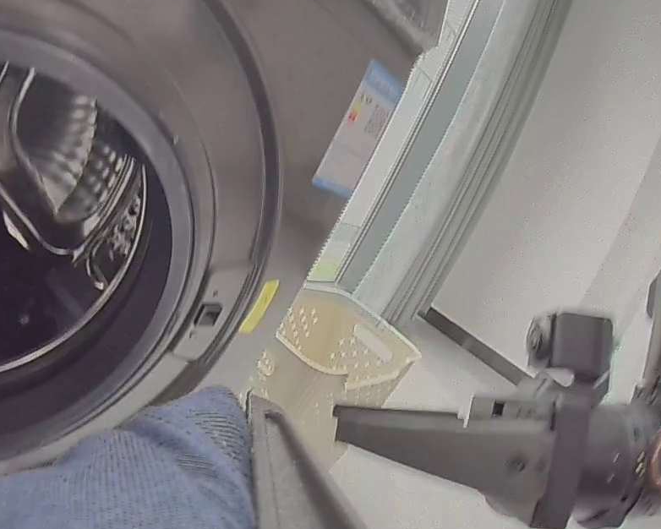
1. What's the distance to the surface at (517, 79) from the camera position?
Roughly 192.1 cm
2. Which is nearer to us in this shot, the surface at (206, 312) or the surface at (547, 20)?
The surface at (206, 312)
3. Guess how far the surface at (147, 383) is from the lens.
Roughly 35.5 cm
